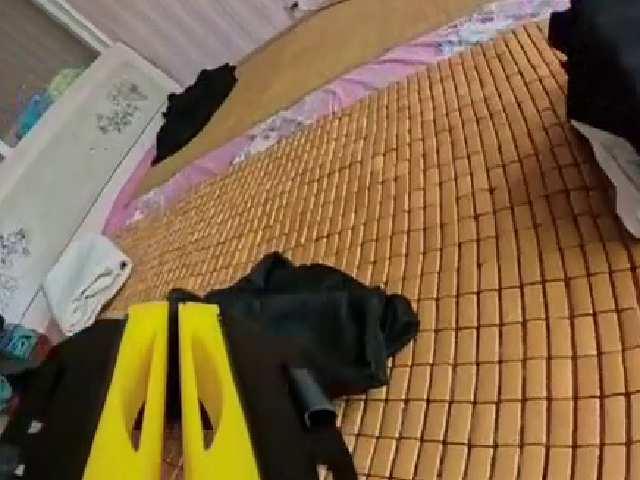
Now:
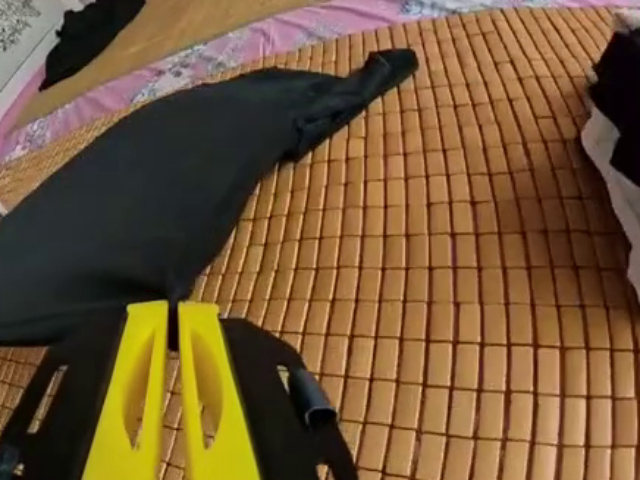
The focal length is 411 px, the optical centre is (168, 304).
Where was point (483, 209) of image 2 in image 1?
[498, 192]
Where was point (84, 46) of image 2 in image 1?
[187, 122]
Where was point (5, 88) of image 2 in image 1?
[122, 163]
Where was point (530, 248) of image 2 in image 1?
[536, 211]
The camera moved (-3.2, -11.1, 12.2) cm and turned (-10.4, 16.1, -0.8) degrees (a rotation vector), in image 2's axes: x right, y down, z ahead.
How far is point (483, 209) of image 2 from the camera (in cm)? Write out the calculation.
Same point in image 1: (498, 192)
Lens distortion: too large to triangulate
Depth ~ 32.6 cm
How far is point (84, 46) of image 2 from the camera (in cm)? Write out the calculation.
Same point in image 1: (187, 122)
Lens distortion: too large to triangulate
Depth ~ 127.8 cm
